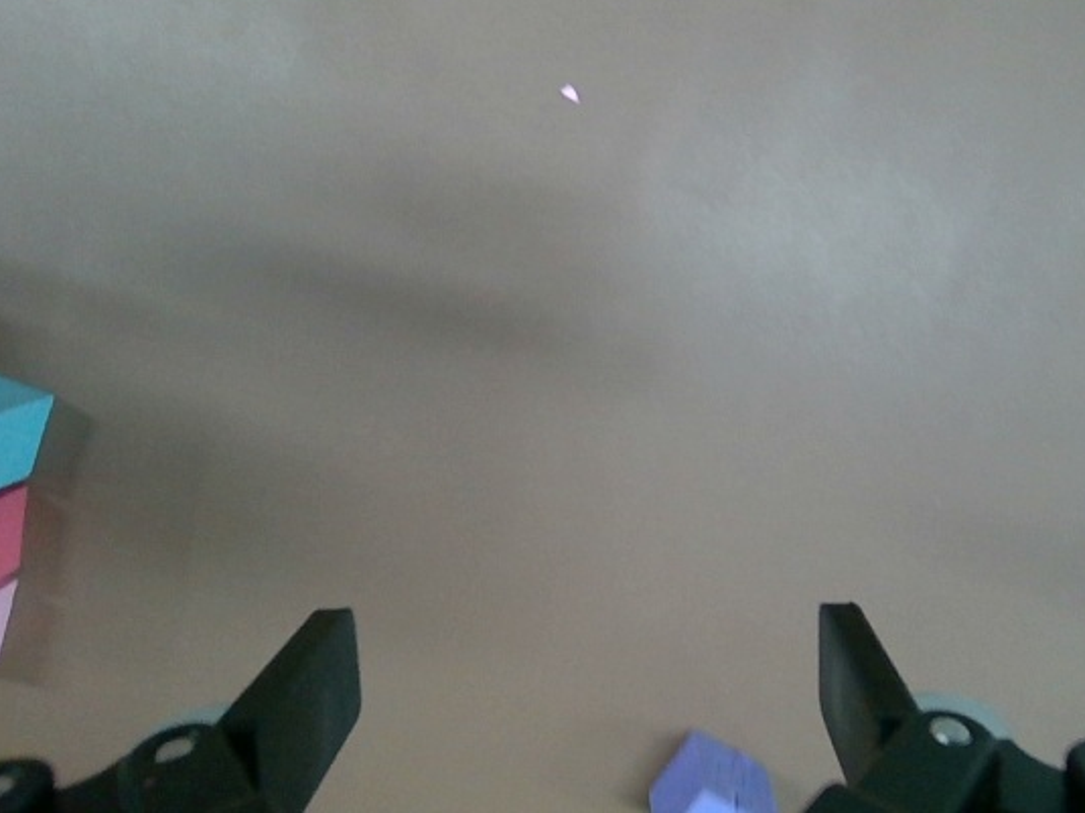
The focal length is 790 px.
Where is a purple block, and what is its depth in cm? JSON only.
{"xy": [710, 777], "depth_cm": 51.1}
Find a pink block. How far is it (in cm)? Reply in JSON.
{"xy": [9, 507], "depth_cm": 50.1}
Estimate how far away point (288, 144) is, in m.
0.48
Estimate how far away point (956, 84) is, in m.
0.48
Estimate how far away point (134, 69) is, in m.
0.47
